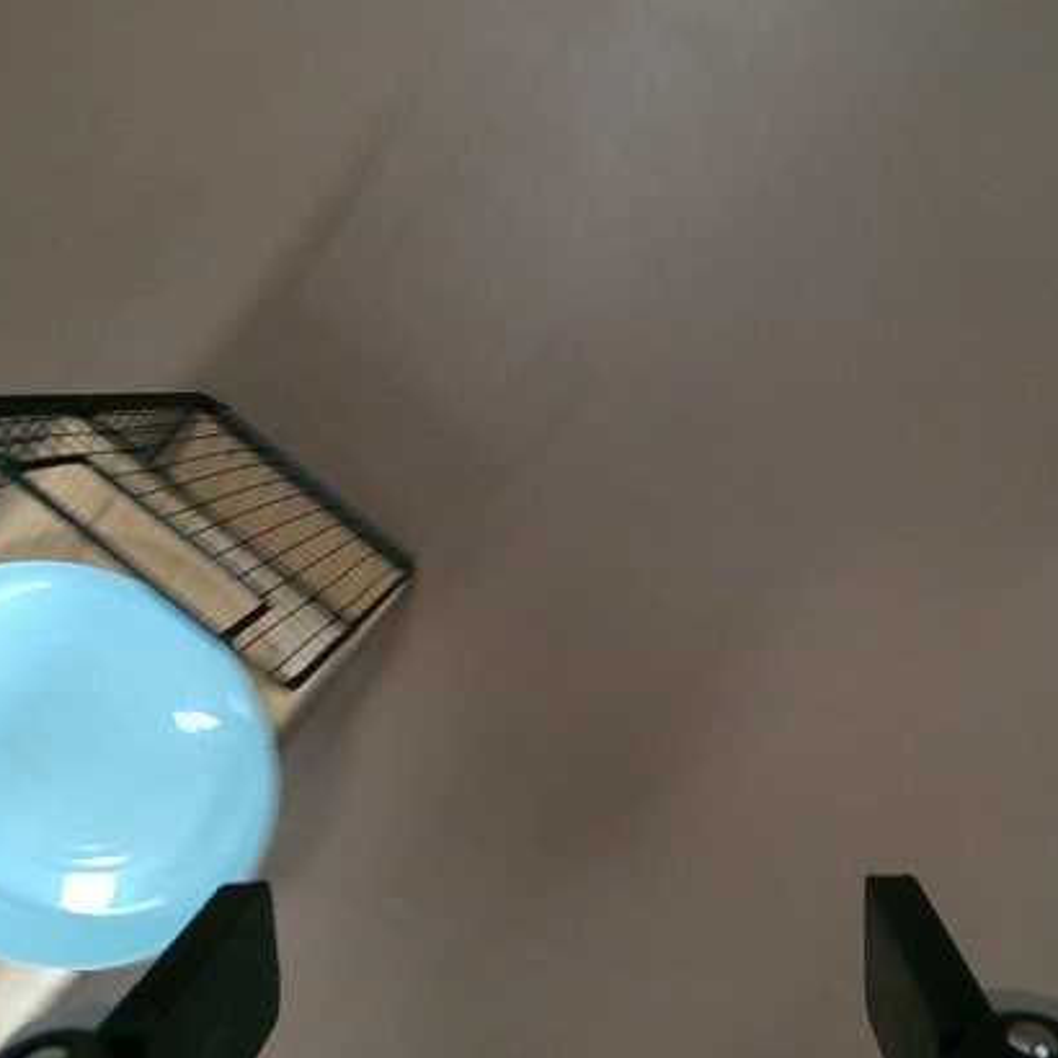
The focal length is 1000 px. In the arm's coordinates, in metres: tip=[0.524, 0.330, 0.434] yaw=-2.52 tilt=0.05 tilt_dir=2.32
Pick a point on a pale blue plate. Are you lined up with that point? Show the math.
Pale blue plate: pixel (58, 770)
Going straight down, the gripper lands at: (606, 511)
Gap right in the image ~ -0.244 m
Gap up in the image ~ -0.086 m
Image right, in the arm's axes = (cos(yaw), sin(yaw)) = (cos(-2.52), sin(-2.52)) = (-0.813, -0.582)
Image up, in the arm's axes = (-sin(yaw), cos(yaw)) = (0.582, -0.813)
Move = gap right * image right + gap up * image up = -0.244 * (-0.813, -0.582) + (-0.086) * (0.582, -0.813) = (0.148, 0.212) m
Target = tip + move = (0.524, 0.330) + (0.148, 0.212) = (0.672, 0.542) m
Length of the move = sqrt(0.148**2 + 0.212**2) = 0.259 m
Lined up (within 0.02 m)? 0.259 >= 0.02, so no
